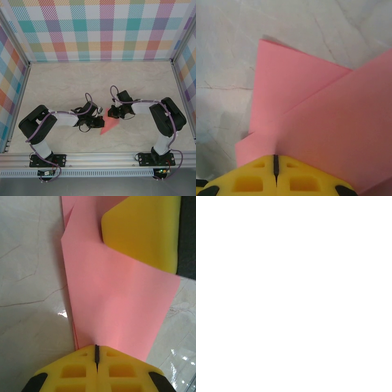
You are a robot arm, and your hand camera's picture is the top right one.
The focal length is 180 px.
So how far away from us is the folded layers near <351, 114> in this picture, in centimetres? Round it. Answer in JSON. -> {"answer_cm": 7}
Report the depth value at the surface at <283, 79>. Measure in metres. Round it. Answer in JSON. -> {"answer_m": 0.08}
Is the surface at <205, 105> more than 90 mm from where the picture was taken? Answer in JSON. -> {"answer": true}
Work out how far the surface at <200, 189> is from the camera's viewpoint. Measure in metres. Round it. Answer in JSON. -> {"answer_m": 0.12}
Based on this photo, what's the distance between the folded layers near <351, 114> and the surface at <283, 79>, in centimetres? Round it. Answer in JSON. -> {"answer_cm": 3}
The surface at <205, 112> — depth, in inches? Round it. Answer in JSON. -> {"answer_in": 5}
